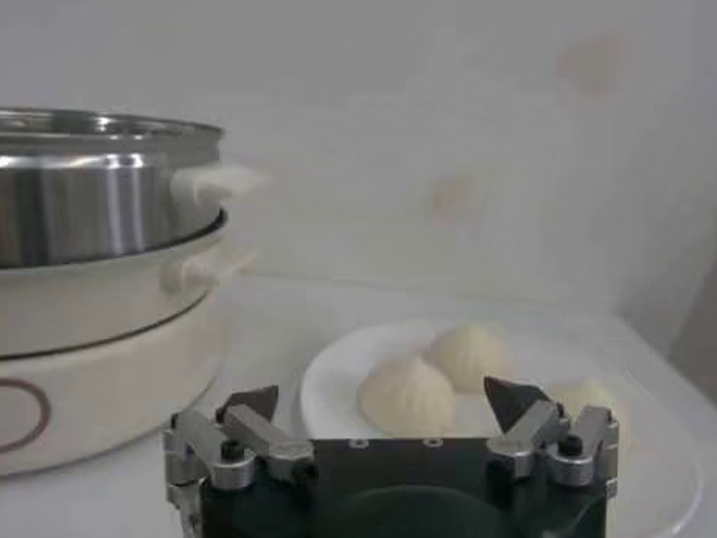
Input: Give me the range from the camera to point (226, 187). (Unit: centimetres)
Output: Somewhere near 35.8 cm.
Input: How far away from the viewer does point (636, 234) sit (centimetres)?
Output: Approximately 68.3 cm.
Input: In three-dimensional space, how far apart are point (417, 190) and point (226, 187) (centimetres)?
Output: About 37.1 cm.
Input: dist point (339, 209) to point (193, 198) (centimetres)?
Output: Estimated: 36.2 cm.
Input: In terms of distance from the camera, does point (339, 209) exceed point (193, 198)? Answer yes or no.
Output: yes
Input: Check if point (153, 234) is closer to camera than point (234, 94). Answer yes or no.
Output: yes
